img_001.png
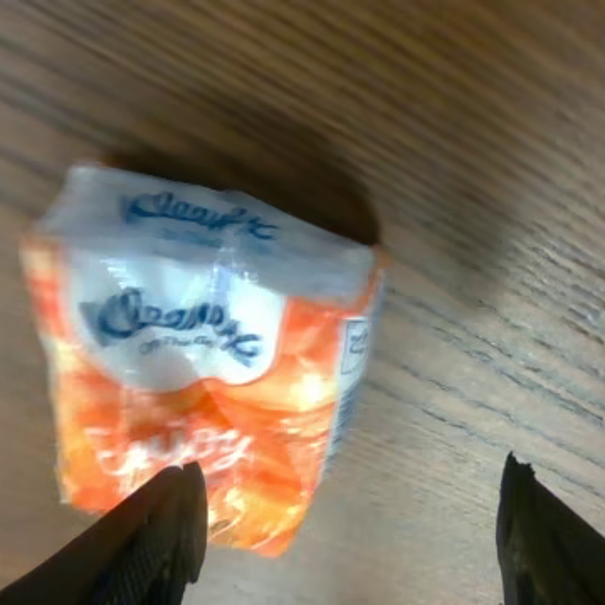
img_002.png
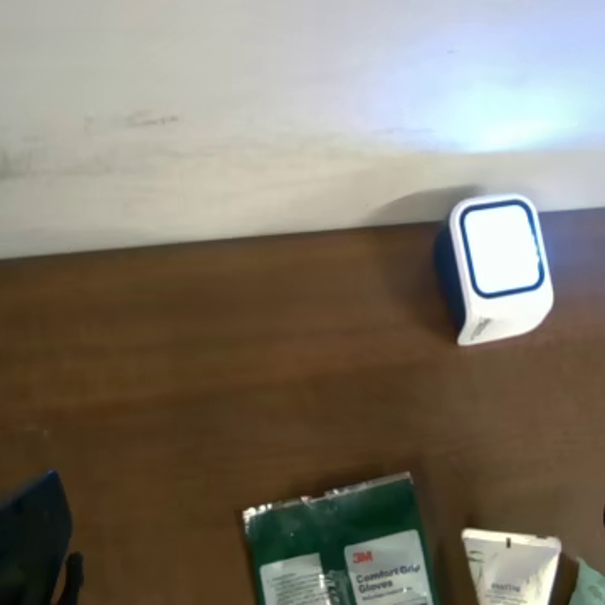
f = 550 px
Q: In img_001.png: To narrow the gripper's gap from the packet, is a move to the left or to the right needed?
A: left
